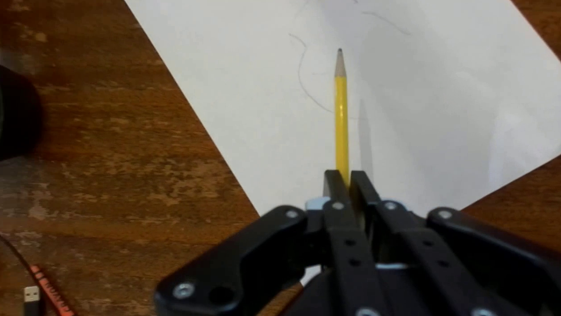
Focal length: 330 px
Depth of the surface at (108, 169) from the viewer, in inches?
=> 11.2 inches
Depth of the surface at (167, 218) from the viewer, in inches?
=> 10.6 inches
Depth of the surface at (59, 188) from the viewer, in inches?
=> 11.7 inches
